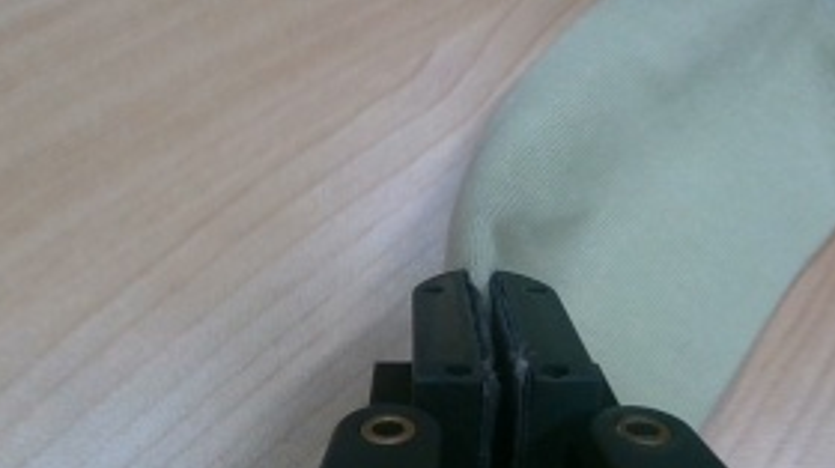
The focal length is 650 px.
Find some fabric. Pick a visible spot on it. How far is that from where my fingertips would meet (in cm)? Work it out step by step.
Where the fingertips would meet: at (472, 350), depth ≈ 11.4 cm
Fabric: at (732, 99), depth ≈ 15.1 cm
Forward = object depth - fingertip depth = 15.1 - 11.4 = 3.7 cm
Right of the fingertips ≈ 6.4 cm
Down from the fingertips ≈ -5.6 cm
Total distance = √(forward² + right² + down²) = √(3.7² + 6.4² + (-5.6)²) = 9.3 cm
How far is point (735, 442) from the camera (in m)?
0.127
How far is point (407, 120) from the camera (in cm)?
15.7
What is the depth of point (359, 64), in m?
0.164
